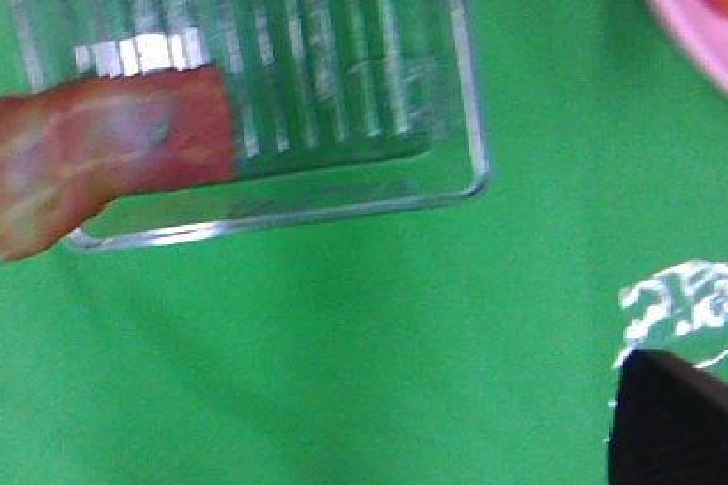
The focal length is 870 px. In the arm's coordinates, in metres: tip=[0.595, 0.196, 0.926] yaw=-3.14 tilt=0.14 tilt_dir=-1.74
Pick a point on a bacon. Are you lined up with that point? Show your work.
Bacon: pixel (54, 154)
Spot straight below the gripper: (237, 156)
Offset right in the image ≈ -0.058 m
Offset up in the image ≈ 0.005 m
Image right, in the arm's axes = (cos(yaw), sin(yaw)) = (cos(-3.14), sin(-3.14)) = (-1.000, -0.002)
Image up, in the arm's axes = (-sin(yaw), cos(yaw)) = (0.002, -1.000)
Move = offset right × image right + offset up × image up = -0.058 × (-1.000, -0.002) + 0.005 × (0.002, -1.000) = (0.058, -0.005) m
Goal = tip + move = (0.595, 0.196) + (0.058, -0.005) = (0.653, 0.191) m
Distance to move = √(0.058² + (-0.005)²) = 0.058 m
Lined up (within 0.02 m)? 0.058 ≥ 0.02, so no
